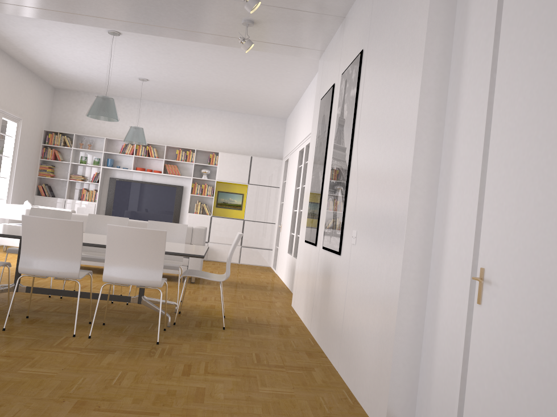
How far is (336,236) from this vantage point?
4433 mm

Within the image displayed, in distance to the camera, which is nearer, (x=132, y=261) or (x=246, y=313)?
(x=132, y=261)

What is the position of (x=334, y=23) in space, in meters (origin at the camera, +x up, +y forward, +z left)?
(2.03, 5.47, -0.61)

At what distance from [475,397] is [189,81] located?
328 inches

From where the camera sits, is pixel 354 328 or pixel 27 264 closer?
pixel 354 328

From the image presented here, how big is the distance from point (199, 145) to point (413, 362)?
962cm

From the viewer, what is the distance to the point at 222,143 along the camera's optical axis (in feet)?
38.8

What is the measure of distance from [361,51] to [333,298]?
215 centimetres

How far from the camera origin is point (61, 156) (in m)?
11.3

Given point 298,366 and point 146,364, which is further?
point 298,366

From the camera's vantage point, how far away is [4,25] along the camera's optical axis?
24.2 feet

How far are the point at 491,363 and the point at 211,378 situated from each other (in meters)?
1.98

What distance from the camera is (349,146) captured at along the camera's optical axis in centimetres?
433

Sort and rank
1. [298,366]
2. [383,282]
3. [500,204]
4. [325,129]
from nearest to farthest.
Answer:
[500,204]
[383,282]
[298,366]
[325,129]

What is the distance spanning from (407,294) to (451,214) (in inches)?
20.2

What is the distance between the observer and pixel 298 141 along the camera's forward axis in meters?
9.32

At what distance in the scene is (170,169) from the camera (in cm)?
1139

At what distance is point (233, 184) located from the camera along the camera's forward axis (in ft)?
38.6

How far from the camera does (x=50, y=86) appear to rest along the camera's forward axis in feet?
36.7

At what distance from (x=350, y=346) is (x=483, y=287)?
1655 millimetres

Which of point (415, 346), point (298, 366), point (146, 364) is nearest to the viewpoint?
point (415, 346)

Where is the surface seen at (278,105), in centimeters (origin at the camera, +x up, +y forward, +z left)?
(218, 1059, 0)

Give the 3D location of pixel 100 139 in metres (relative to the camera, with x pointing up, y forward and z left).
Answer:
(1.58, 11.47, 4.06)
